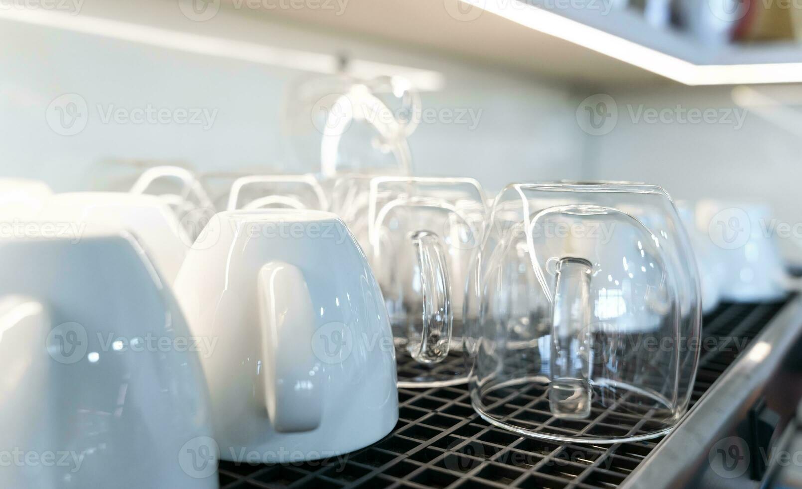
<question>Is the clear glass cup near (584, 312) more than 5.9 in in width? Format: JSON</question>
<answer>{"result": false}</answer>
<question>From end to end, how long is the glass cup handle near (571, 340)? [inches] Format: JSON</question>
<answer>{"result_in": 2.3}</answer>
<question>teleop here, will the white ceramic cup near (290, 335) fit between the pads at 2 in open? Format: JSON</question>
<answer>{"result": false}</answer>
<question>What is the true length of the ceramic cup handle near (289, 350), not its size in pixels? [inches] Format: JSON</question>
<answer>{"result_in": 2.1}</answer>
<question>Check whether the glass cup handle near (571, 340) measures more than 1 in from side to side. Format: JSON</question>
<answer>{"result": false}</answer>
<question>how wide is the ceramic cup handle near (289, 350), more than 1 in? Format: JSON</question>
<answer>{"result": false}</answer>
